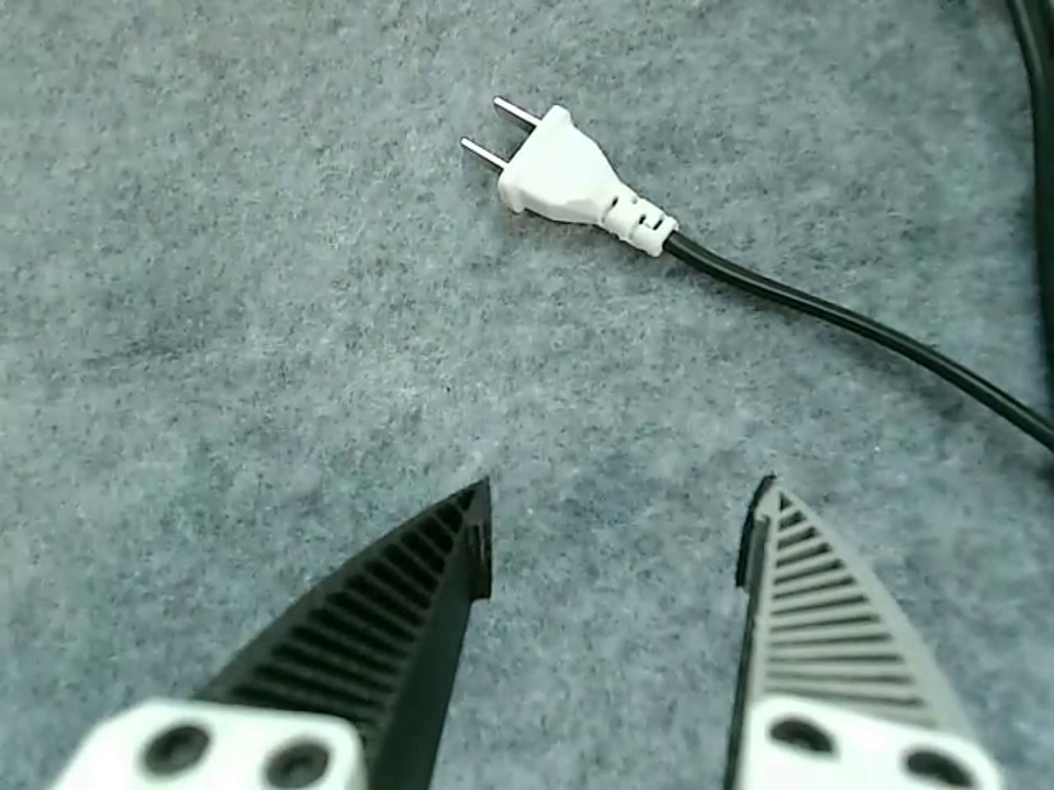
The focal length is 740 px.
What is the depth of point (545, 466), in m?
0.16
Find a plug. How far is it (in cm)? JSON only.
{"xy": [562, 180], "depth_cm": 16.3}
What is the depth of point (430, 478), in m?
0.16
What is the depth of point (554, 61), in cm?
18.3
